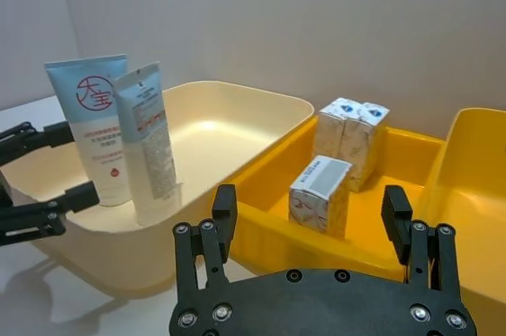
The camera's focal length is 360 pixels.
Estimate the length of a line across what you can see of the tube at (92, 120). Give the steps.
Real span ~ 17.1 cm
Endpoints: (85, 59), (102, 204)
Span in pixels = sqrt((102 - 85)**2 + (204 - 59)**2) = 146 px
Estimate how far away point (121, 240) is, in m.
0.28
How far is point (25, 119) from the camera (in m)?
0.68
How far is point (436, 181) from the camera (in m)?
0.28
